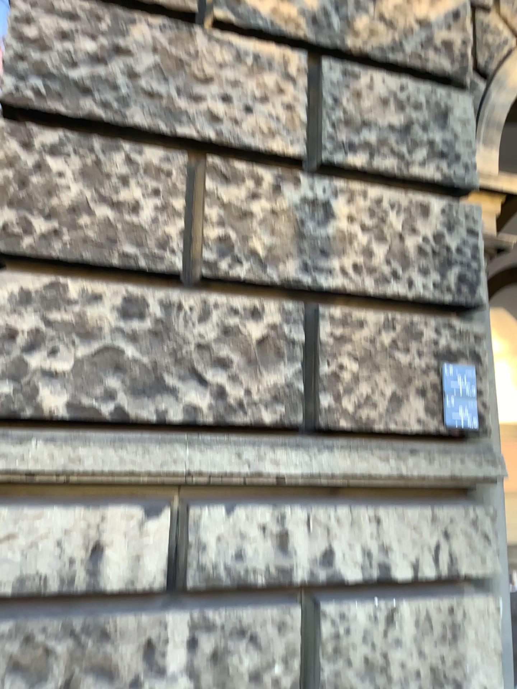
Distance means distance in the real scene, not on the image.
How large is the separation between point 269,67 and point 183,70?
0.35 meters

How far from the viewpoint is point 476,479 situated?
213cm

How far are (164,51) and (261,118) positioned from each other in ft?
1.39

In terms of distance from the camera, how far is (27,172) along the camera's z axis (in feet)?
6.08

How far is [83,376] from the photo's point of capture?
5.89 ft

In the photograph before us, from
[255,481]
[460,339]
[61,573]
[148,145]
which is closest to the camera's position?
[61,573]

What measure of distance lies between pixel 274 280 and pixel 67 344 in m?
0.75

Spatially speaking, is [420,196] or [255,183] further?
[420,196]

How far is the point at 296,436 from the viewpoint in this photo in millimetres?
1962

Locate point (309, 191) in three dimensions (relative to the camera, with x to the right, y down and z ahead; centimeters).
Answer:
(20, -55, 217)

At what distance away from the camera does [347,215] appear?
2.19 metres

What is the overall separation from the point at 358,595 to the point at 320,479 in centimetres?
42

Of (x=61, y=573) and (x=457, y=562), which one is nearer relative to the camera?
(x=61, y=573)

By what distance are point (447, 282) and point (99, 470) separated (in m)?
1.49

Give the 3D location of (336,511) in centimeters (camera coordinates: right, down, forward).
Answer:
(27, 59, 194)

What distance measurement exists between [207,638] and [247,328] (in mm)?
993

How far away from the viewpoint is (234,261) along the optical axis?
204 cm

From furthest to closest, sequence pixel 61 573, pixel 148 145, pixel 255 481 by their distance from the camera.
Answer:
1. pixel 148 145
2. pixel 255 481
3. pixel 61 573

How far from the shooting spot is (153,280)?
197 cm

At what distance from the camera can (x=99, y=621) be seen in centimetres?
169

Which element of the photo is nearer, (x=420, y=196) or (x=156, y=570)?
(x=156, y=570)

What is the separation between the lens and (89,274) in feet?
6.22

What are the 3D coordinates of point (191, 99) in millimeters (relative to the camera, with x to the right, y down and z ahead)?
(-244, -874, 2102)
